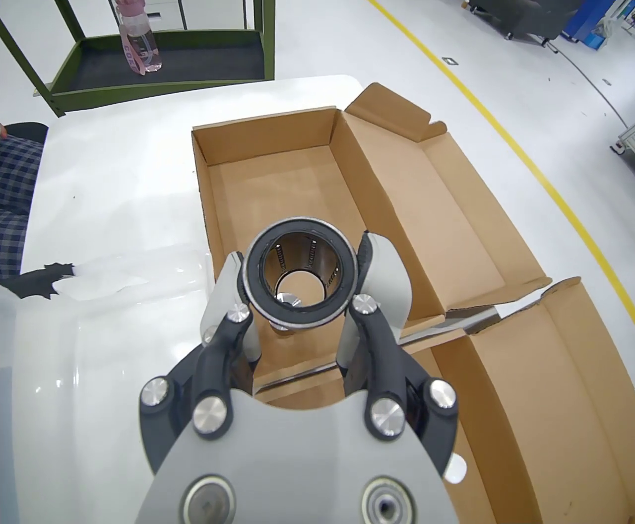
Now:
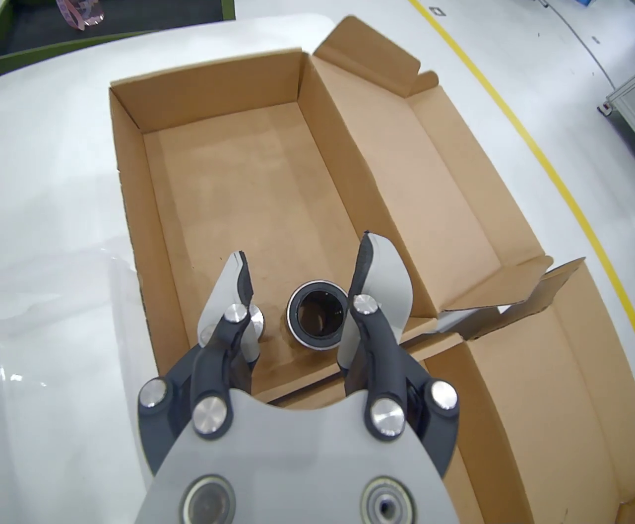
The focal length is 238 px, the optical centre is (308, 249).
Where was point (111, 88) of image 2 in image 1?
[192, 131]
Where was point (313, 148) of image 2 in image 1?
[341, 181]
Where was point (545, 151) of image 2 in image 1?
[558, 187]
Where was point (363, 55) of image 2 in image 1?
[383, 110]
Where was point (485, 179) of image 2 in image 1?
[489, 209]
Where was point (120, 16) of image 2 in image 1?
[176, 65]
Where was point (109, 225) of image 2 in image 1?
[179, 234]
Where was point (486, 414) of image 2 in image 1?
[489, 401]
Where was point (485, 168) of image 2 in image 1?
[488, 200]
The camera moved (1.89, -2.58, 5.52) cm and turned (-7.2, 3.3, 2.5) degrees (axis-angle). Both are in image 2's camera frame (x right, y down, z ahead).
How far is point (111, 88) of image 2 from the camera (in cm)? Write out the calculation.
Same point in image 1: (192, 131)
Lens distortion: too large to triangulate
Depth by eye ≈ 22.1 cm
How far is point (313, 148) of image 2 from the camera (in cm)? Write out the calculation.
Same point in image 1: (341, 181)
Lens distortion: small
With the camera's turn undone = (341, 181) rotated by (7.2, -3.3, -2.5) degrees = (325, 147)
Disparity in x = 325 - 313 = 12 px
Pixels from centre = 325 - 308 = 17 px
Depth = (focal length × move right - pixels from centre × move ahead) / disparity = (238 × 1.89 - 17 × 5.52) / 12 = (449.82 - 93.84) / 12 = 355.98 / 12 = 29.7 cm
